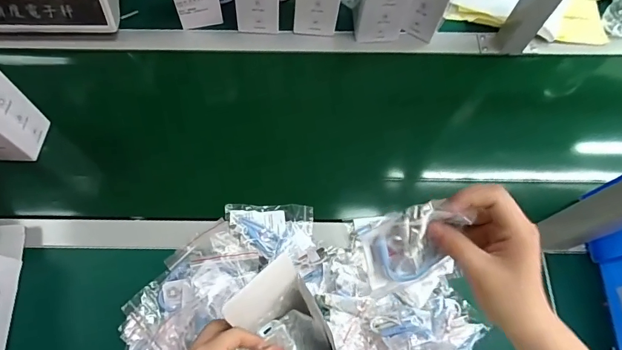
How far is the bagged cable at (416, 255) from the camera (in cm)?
30.4
